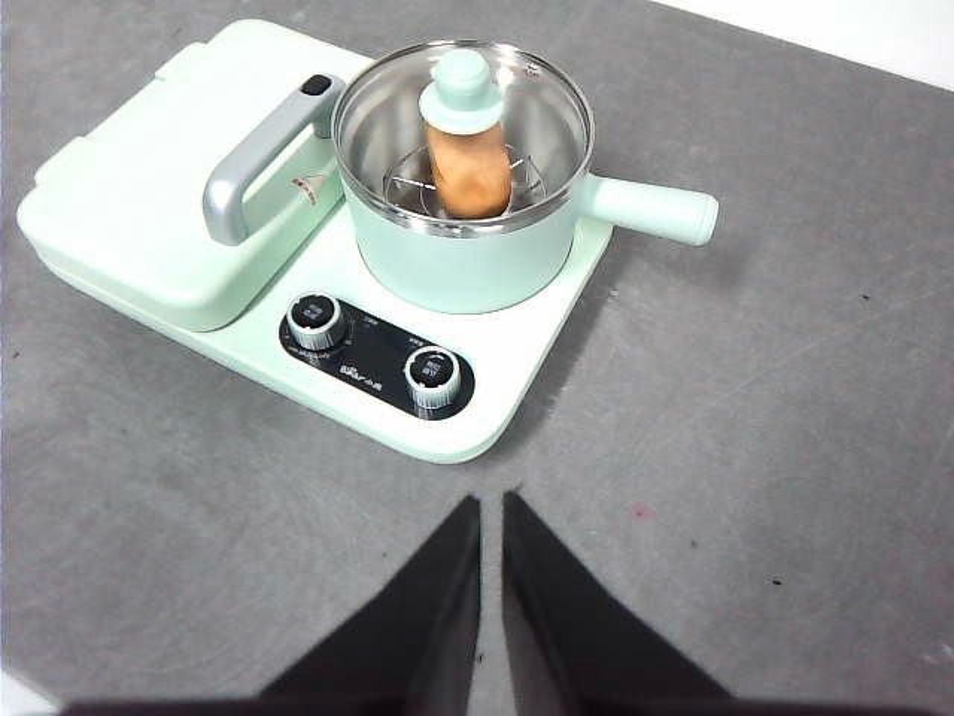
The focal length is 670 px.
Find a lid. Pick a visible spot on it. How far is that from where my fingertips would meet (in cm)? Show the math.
Where the fingertips would meet: at (494, 516), depth ~ 12.3 cm
Lid: at (114, 220), depth ~ 43.2 cm
Ahead = object depth - fingertip depth = 43.2 - 12.3 = 30.9 cm
Right of the fingertips ~ -24.1 cm
Down from the fingertips ~ -11.6 cm
Straight-line distance = sqrt(ahead**2 + right**2 + down**2) = sqrt(30.9**2 + (-24.1)**2 + (-11.6)**2) = 40.9 cm
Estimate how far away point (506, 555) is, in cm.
10.6
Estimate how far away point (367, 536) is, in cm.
42.2
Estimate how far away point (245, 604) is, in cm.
40.1
